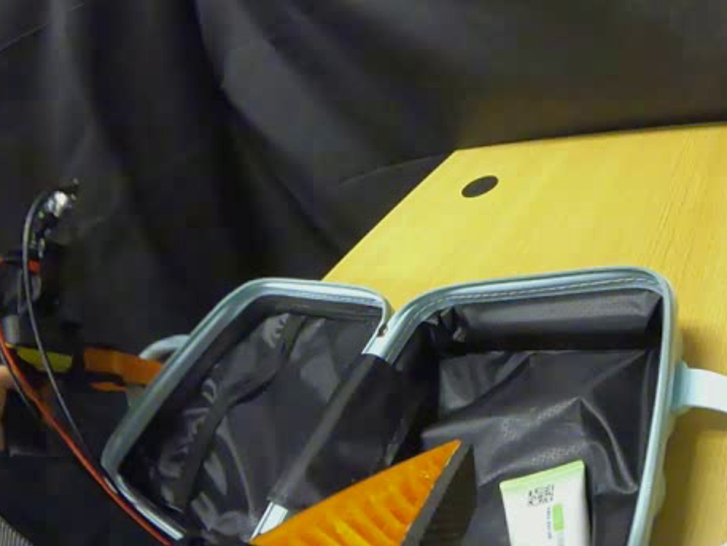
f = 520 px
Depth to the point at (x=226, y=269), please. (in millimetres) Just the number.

972

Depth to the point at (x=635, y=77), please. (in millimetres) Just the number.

533

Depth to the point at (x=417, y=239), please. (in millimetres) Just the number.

690

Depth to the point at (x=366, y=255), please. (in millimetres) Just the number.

741

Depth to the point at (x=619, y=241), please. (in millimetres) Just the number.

466

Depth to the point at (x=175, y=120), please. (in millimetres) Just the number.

853

